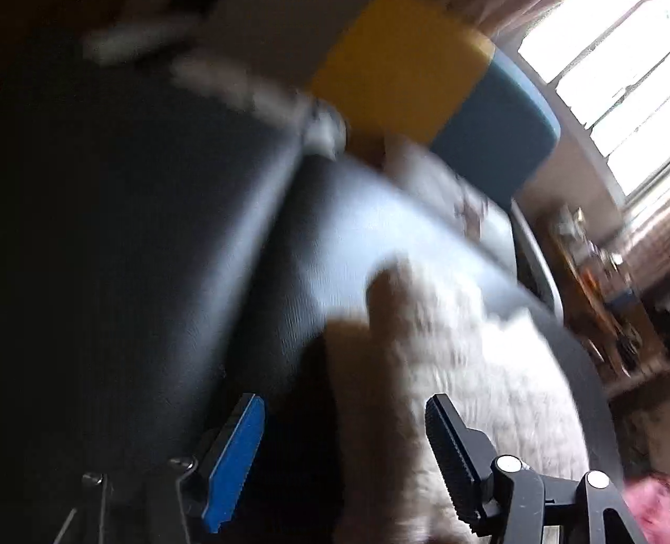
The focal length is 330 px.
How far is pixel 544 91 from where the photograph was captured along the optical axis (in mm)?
976

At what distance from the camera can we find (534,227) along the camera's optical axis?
135.8cm

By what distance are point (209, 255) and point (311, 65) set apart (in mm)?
767

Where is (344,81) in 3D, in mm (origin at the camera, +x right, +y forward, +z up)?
(22, 774, 522)

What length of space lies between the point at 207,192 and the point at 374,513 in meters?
0.245

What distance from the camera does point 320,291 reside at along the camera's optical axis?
241mm

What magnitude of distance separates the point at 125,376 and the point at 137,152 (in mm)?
193

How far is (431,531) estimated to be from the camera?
0.102m

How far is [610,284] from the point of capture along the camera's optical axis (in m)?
1.209

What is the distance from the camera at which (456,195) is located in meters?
0.797

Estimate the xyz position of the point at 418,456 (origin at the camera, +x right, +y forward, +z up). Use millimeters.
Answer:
(38, 124, -82)

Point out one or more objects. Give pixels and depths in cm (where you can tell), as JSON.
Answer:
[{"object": "bright window", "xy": [634, 59]}, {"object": "black leather seat", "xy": [134, 259], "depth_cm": 17.2}, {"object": "cluttered shelf", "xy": [608, 286], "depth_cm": 121.2}, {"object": "sweater", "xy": [503, 381]}]

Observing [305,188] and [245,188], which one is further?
[305,188]

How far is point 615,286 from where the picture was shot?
1.216 m

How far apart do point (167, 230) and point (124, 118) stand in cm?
16.2

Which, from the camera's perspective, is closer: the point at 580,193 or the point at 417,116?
the point at 417,116

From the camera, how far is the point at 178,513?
51 mm

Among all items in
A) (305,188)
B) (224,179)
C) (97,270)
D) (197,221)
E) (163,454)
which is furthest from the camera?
(305,188)
